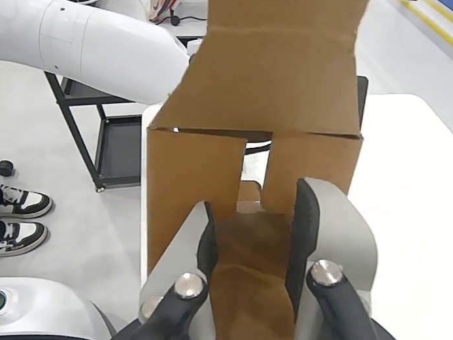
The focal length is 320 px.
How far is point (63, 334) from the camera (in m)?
0.560
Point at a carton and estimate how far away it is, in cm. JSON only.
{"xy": [272, 68], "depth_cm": 9.8}
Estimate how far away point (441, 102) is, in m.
1.785
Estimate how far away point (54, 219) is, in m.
0.994
